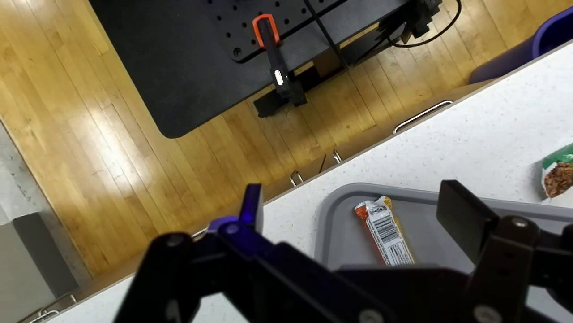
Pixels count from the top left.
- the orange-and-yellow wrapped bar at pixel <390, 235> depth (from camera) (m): 0.42
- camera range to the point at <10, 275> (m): 1.32
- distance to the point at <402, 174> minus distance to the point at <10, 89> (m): -1.05
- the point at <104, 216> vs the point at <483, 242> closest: point at <483, 242>
